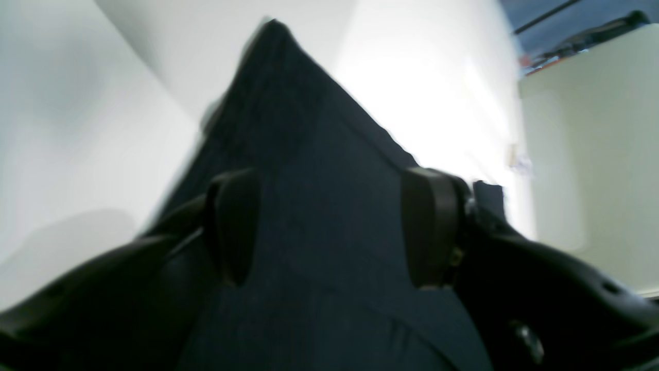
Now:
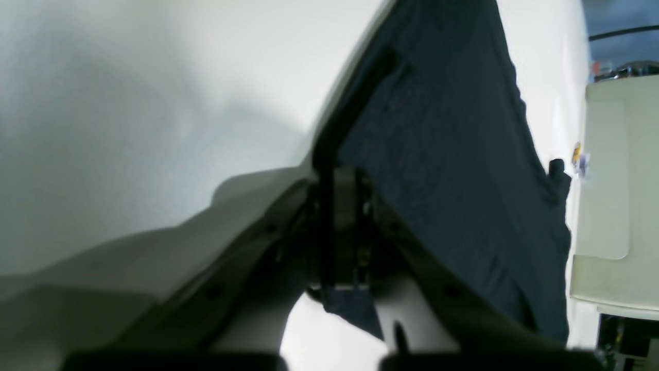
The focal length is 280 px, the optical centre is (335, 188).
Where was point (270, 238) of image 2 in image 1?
on the gripper
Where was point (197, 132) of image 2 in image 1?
out of view
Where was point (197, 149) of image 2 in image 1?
out of view
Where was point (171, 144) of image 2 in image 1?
out of view
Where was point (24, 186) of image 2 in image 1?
out of view
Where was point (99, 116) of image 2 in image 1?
out of view
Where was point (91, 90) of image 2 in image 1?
out of view
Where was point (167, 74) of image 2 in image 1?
out of view
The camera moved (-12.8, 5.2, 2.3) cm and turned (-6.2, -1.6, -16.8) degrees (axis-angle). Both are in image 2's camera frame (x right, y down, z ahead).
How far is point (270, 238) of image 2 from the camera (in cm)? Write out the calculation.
Match in image 1: it moves with the camera, so can't triangulate
Estimated depth ~ 7.8 cm
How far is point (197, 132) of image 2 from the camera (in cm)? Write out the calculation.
Match in image 1: out of view, so can't triangulate
Estimated depth ~ 10.6 cm
